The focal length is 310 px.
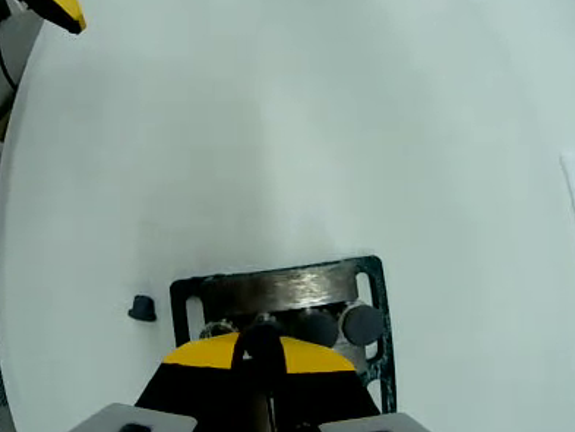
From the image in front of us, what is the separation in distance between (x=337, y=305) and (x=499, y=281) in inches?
6.25

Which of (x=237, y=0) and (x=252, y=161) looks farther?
(x=237, y=0)

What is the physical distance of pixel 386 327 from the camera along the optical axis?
0.19m

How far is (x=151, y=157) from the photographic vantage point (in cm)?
21.0

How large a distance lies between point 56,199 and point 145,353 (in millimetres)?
139

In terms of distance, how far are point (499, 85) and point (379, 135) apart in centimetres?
17.5

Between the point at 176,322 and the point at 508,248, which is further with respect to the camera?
the point at 508,248

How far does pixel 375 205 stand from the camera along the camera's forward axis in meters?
0.21

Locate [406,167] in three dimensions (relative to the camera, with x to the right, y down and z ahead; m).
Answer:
(0.090, -0.035, 0.222)

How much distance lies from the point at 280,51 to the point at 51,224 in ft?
0.78

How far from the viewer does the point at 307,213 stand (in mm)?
209

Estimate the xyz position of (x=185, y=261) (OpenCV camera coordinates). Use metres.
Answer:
(-0.067, 0.031, 0.197)

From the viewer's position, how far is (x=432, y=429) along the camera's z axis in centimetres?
18.0

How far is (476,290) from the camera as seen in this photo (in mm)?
205

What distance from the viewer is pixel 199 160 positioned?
0.696 ft

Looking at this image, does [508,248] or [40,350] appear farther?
[508,248]

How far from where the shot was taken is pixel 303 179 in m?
0.21

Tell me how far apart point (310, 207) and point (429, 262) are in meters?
0.10

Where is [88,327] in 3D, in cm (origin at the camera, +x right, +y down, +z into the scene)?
(-13.9, 8.4, 18.0)

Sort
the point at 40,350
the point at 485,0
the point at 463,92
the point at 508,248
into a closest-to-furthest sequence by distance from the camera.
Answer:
1. the point at 40,350
2. the point at 508,248
3. the point at 463,92
4. the point at 485,0

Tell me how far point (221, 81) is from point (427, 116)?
174 mm

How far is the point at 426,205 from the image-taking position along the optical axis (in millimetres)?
217

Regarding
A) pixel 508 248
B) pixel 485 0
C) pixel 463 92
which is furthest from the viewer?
pixel 485 0
